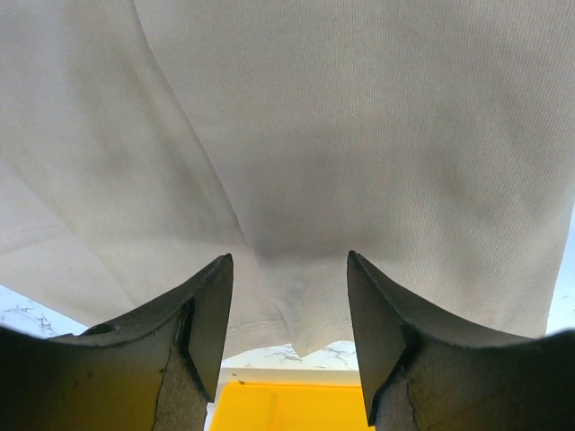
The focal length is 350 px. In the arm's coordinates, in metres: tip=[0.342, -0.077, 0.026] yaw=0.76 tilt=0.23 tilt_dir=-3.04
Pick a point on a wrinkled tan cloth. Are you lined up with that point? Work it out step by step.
Wrinkled tan cloth: pixel (282, 135)
Going straight down, the gripper lands at: (294, 238)
Gap right in the image: about -0.003 m
Gap up in the image: about 0.052 m
Image right, in the arm's axes = (cos(yaw), sin(yaw)) = (cos(0.76), sin(0.76)) = (0.725, 0.689)
Image up, in the arm's axes = (-sin(yaw), cos(yaw)) = (-0.689, 0.725)
Move = gap right * image right + gap up * image up = -0.003 * (0.725, 0.689) + 0.052 * (-0.689, 0.725) = (-0.038, 0.036) m
Goal = tip + move = (0.342, -0.077) + (-0.038, 0.036) = (0.304, -0.041) m
Distance to move = sqrt((-0.038)^2 + 0.036^2) = 0.052 m
Lined up (within 0.02 m)? 0.052 >= 0.02, so no
